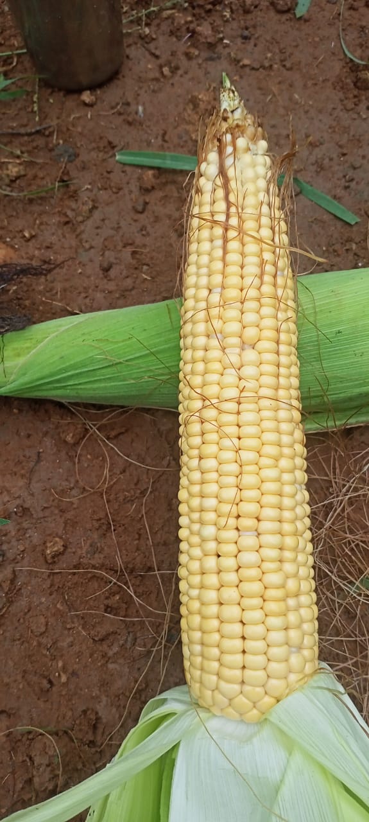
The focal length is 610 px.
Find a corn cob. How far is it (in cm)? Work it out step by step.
Position in the image: (242, 438)
Edge pixels: (228, 83), (252, 719)
Span in the image = √((252 - 228)² + (719 - 83)²) = 636 px
Actual span ≈ 18.6 cm
Depth = focal length × actual span / span in the image = 610 × 18.6 / 636 = 17.8 cm
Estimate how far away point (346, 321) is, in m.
0.217
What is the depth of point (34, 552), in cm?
24.3
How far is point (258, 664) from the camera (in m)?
0.165
